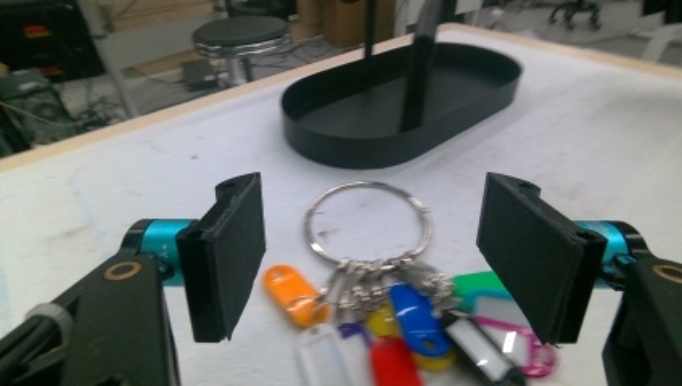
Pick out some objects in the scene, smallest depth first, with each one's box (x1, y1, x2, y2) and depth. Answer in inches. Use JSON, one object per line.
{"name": "colorful plastic key tag", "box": [442, 310, 526, 386], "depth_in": 6.3}
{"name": "colorful plastic key tag", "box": [370, 336, 423, 386], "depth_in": 6.3}
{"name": "colorful plastic key tag", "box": [389, 283, 452, 357], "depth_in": 6.5}
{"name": "colorful plastic key tag", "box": [298, 323, 364, 386], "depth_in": 6.6}
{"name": "colorful plastic key tag", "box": [338, 323, 373, 386], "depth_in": 6.8}
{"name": "colorful plastic key tag", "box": [473, 293, 558, 378], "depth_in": 6.9}
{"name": "colorful plastic key tag", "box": [365, 304, 457, 372], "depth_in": 7.0}
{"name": "colorful plastic key tag", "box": [264, 265, 330, 328], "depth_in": 7.5}
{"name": "round stool", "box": [191, 16, 291, 85], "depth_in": 40.0}
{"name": "cardboard box", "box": [134, 51, 203, 76], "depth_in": 87.5}

